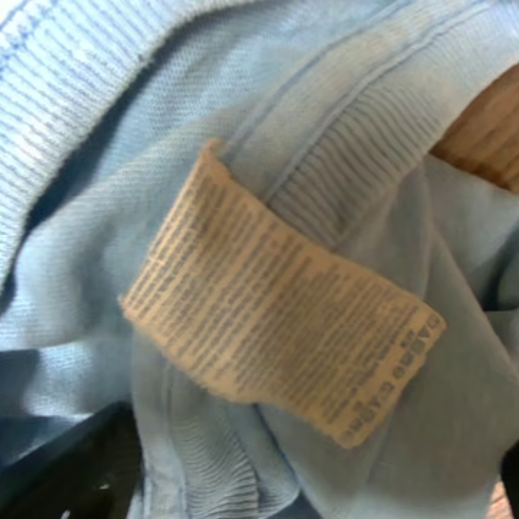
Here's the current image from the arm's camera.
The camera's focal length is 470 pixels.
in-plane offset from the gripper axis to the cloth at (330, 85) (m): 0.00 right, 0.06 up
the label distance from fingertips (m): 0.02
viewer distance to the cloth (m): 0.08
